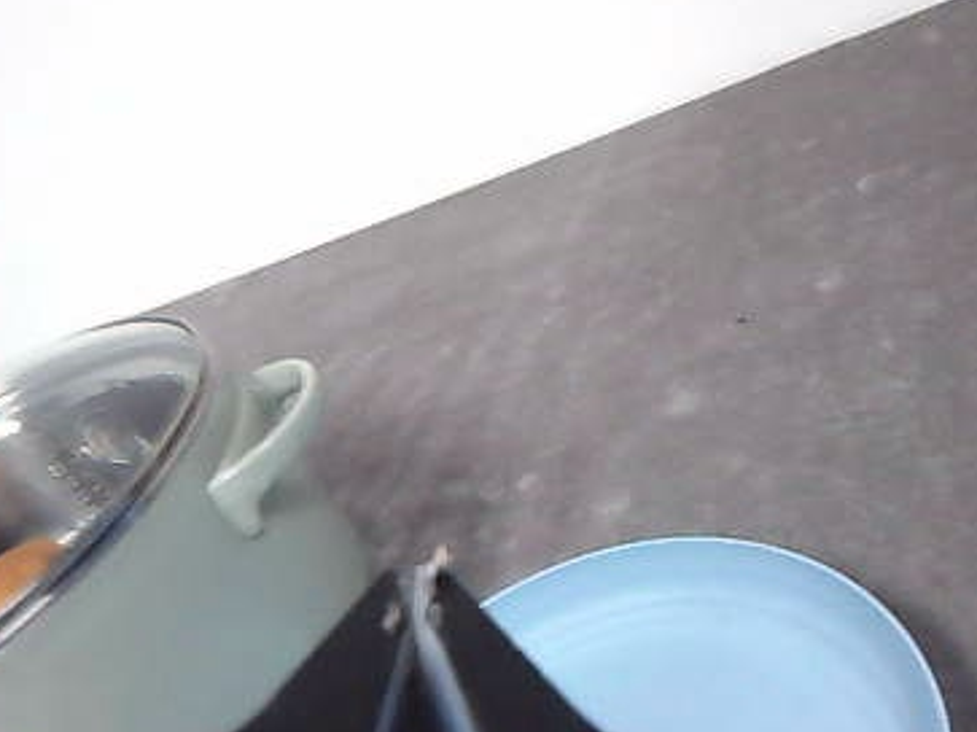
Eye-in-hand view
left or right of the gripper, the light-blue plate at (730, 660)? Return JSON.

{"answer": "right"}

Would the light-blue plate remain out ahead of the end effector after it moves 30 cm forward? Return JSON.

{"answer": false}

